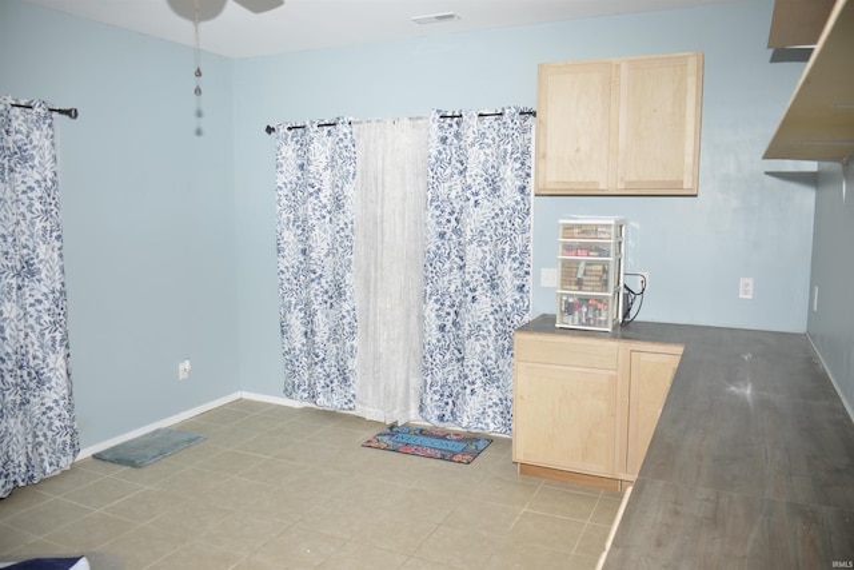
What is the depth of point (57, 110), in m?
3.701
